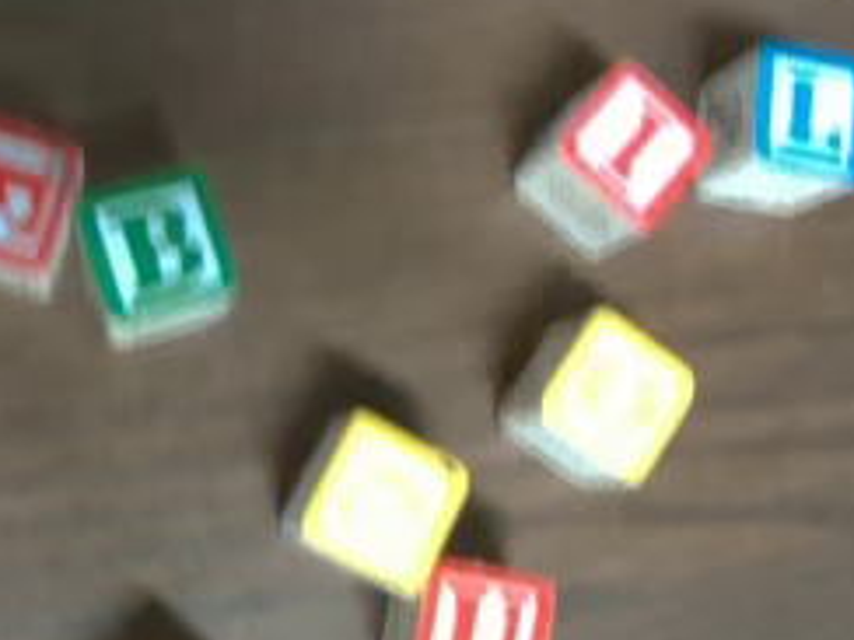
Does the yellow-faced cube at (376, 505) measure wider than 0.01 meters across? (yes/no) Yes
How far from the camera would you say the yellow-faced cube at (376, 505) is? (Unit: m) Around 0.251 meters
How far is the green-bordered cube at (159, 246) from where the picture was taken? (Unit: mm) Around 250 millimeters
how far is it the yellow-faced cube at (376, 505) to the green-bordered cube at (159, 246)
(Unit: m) Around 0.074 meters
